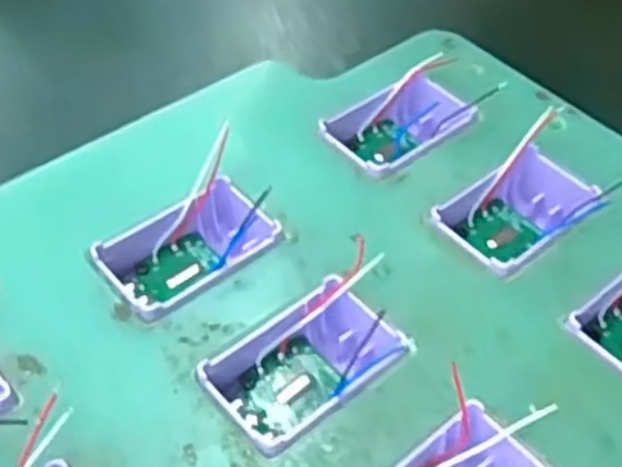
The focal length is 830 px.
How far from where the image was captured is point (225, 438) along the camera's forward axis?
127mm

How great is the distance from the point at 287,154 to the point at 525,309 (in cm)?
5.7

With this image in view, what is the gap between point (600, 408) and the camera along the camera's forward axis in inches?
5.39

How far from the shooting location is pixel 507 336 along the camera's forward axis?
144mm

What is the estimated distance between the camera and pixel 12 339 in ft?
0.45

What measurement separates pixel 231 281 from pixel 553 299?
0.189 ft

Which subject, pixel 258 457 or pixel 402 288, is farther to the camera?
pixel 402 288

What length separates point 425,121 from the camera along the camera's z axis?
0.627 feet

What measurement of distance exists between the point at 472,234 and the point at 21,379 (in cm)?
9.1

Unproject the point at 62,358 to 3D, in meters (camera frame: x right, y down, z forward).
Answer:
(-0.040, 0.020, 0.134)

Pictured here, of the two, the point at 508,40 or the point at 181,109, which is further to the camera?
the point at 508,40

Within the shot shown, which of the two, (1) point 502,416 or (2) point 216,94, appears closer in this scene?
(1) point 502,416

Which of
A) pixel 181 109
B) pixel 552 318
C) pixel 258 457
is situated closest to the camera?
pixel 258 457

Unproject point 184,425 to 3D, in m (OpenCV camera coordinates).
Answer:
(-0.020, 0.030, 0.128)

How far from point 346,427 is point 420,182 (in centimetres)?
5.7

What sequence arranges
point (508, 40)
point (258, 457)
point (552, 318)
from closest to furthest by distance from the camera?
point (258, 457) < point (552, 318) < point (508, 40)

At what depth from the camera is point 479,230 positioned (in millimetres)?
170

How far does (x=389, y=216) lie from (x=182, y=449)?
0.202 ft

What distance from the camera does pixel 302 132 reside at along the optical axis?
0.18m

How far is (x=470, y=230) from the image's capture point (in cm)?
17.0

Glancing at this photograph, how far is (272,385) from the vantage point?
5.64 inches

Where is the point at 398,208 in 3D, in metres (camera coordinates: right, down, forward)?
(0.017, -0.005, 0.163)
